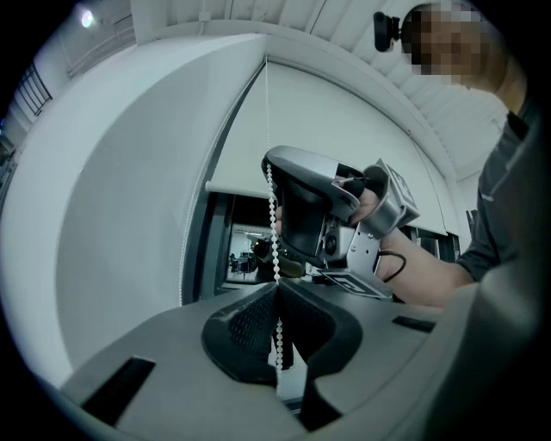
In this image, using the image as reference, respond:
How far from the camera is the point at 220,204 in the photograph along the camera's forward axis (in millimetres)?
316

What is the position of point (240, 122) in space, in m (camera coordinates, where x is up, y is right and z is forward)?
(0.290, -0.107, 0.328)

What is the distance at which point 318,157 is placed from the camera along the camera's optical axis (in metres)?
0.116

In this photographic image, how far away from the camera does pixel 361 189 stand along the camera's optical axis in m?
0.109

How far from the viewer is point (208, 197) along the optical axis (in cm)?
28.8

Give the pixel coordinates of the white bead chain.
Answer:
[274, 232]

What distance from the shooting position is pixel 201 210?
27.1 cm

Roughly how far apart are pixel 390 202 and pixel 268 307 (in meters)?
0.125

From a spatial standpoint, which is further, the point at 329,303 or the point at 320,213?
the point at 320,213

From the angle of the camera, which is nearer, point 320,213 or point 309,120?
point 320,213

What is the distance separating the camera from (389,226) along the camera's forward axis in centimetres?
8.8

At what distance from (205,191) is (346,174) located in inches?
11.57

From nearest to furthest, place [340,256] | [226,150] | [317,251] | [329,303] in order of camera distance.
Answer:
[329,303]
[340,256]
[317,251]
[226,150]

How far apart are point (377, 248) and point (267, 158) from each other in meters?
0.137

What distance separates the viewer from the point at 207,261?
0.899 ft

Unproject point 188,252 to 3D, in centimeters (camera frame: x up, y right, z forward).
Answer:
(-7.2, -18.9, 24.1)

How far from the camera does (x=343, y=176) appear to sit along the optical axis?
116mm

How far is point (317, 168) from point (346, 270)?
9.3 cm

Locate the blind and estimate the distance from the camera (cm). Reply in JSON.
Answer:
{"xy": [344, 139], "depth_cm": 41.8}
